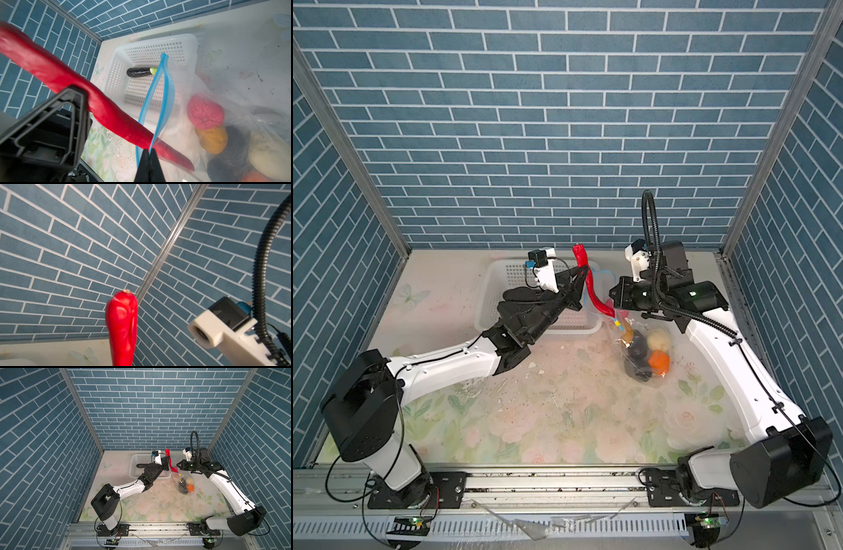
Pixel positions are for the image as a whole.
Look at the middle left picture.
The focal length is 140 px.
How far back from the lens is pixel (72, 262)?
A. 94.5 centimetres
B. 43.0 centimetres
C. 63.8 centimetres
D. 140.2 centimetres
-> B. 43.0 centimetres
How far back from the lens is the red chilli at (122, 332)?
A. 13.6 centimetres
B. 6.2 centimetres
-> B. 6.2 centimetres
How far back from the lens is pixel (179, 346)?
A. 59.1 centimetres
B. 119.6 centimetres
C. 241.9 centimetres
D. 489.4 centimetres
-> A. 59.1 centimetres
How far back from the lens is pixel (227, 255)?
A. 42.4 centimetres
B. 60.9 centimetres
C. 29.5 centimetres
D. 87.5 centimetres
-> B. 60.9 centimetres
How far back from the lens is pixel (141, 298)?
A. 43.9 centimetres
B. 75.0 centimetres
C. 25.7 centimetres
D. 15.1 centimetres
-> B. 75.0 centimetres
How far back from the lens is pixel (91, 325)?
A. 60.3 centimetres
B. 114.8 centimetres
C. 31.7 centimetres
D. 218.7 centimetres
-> A. 60.3 centimetres
